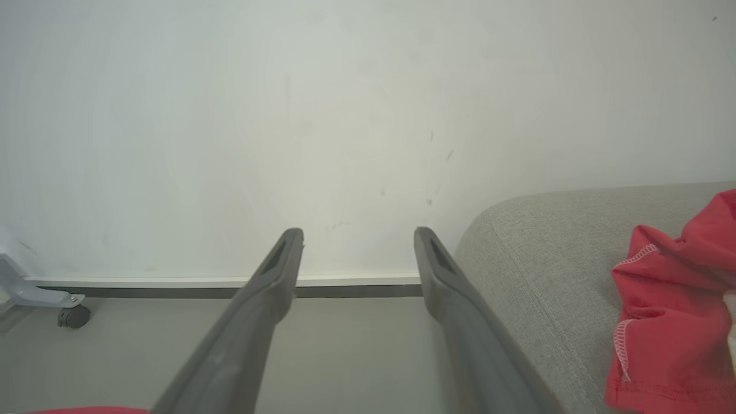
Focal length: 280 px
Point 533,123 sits 43.7 cm from the camera.
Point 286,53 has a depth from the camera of 41.4 cm.
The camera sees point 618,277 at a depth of 20.2 cm.
